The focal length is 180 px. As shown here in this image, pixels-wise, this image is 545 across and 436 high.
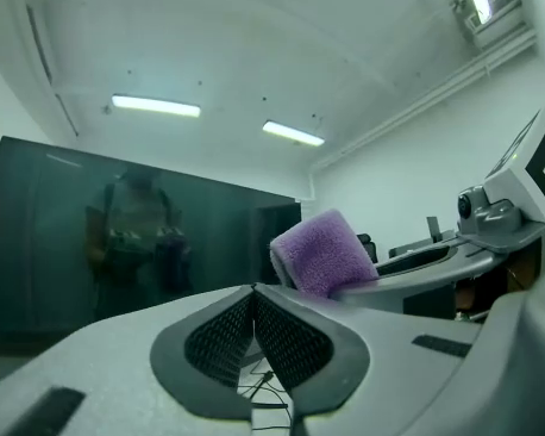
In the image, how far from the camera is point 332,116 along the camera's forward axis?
308.6 cm

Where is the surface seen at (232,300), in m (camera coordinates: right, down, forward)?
(-0.021, 0.045, 0.093)

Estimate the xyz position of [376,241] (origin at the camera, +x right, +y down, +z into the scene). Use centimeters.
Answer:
(187.3, 44.3, 310.4)

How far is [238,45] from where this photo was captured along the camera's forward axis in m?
1.654

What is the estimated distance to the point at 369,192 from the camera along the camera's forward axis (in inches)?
126.78

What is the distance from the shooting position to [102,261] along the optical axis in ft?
0.572

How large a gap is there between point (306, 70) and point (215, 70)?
4.320ft

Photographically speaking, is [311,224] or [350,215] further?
[350,215]

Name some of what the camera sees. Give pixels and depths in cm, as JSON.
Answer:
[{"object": "cloth", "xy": [321, 251], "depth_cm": 11.7}]

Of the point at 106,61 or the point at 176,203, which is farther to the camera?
the point at 106,61

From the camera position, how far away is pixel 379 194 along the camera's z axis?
307.5cm

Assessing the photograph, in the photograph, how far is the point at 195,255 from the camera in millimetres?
273

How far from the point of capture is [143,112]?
2324 millimetres

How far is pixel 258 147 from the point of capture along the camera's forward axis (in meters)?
3.766

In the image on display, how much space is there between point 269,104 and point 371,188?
2389 mm

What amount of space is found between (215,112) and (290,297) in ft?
11.003

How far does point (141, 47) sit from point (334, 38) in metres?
2.522

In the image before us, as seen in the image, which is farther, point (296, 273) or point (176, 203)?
point (176, 203)
